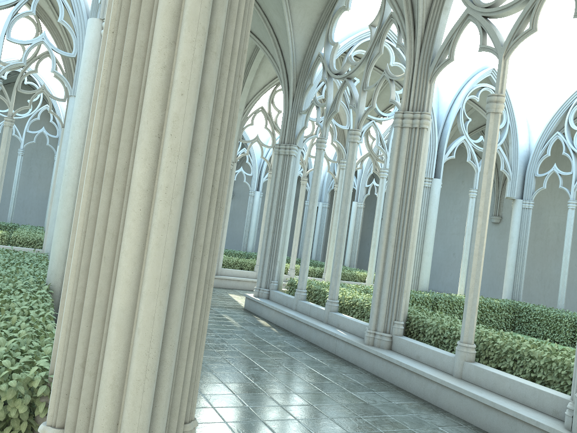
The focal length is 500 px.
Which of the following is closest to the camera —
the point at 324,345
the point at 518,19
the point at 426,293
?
the point at 518,19

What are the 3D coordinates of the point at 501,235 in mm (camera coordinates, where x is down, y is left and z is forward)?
(815, -9180, 21566)

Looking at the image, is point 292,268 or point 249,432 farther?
point 292,268

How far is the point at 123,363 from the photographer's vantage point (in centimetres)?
225

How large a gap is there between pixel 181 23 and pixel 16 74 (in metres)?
24.7

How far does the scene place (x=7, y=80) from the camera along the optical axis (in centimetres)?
2391

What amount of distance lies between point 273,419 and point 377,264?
3483 millimetres

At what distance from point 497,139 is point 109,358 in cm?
577

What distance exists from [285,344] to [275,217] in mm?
3955

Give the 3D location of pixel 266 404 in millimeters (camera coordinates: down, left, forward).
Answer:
(2044, 236, 5436)

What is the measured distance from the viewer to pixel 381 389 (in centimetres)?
665

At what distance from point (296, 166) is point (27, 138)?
61.1 ft

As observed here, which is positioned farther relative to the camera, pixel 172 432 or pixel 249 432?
pixel 249 432

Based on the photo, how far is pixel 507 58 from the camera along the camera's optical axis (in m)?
6.61

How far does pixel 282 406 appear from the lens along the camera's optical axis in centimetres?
545

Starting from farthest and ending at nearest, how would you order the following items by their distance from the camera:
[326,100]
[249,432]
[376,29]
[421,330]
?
[326,100] > [376,29] > [421,330] > [249,432]

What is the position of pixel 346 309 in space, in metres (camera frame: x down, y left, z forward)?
(1.82, -1.13, 9.74)

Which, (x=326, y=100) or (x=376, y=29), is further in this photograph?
(x=326, y=100)

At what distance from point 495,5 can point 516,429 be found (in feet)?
17.9

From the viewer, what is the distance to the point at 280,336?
936 centimetres

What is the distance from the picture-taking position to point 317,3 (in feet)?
36.7

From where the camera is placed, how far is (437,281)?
80.6ft

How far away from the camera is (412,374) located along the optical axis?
6.71 m
